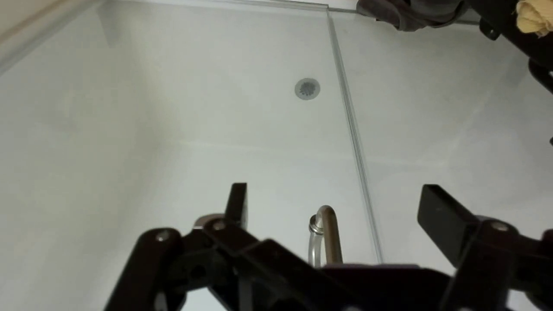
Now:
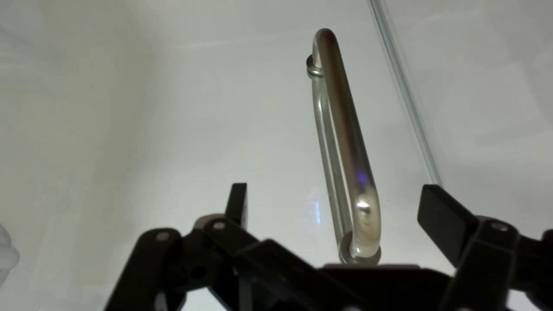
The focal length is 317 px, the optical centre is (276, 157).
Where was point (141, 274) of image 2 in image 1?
on the gripper
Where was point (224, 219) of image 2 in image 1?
on the gripper
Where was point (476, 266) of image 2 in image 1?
on the gripper
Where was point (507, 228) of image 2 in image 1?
on the gripper
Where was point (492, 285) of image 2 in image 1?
on the gripper
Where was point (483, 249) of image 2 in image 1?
on the gripper
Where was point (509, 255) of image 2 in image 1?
on the gripper
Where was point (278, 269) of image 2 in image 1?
on the gripper
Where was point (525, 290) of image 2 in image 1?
on the gripper
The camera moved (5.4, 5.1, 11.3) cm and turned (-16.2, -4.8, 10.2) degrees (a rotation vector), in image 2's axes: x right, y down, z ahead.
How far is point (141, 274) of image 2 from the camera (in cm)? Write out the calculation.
In image 1: it moves with the camera, so can't triangulate
Depth by eye ≈ 8.9 cm
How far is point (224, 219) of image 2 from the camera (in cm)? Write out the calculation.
In image 1: it moves with the camera, so can't triangulate
Depth by eye ≈ 11.9 cm
